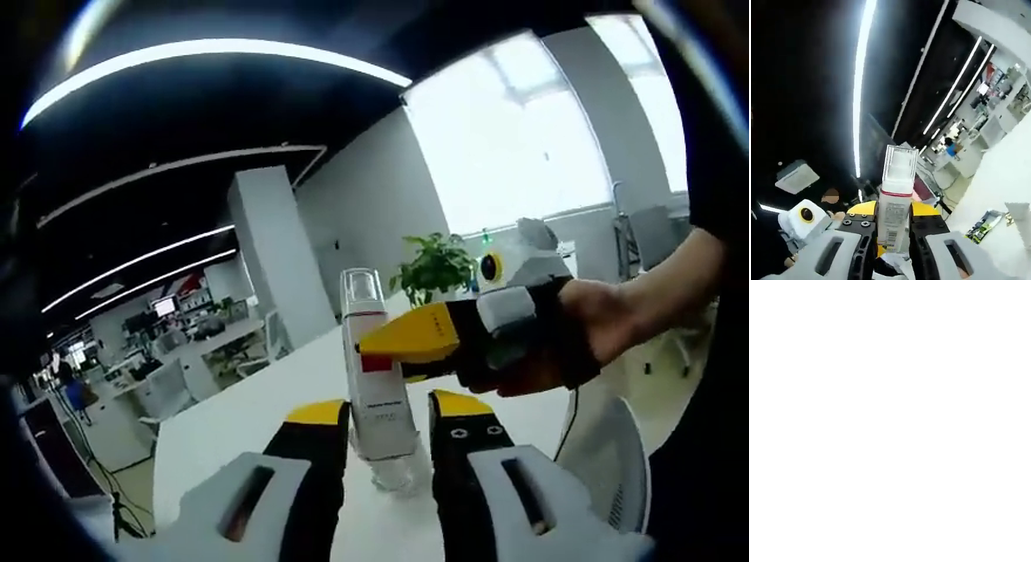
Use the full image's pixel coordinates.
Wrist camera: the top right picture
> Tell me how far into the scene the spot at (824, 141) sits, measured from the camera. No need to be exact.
251 centimetres
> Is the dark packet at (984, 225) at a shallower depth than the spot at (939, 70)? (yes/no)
Yes
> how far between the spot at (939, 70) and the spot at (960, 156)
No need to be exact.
262 centimetres
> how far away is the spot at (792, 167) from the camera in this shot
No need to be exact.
189 centimetres
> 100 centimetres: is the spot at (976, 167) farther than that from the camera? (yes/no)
Yes
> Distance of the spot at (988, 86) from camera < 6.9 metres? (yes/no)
Yes
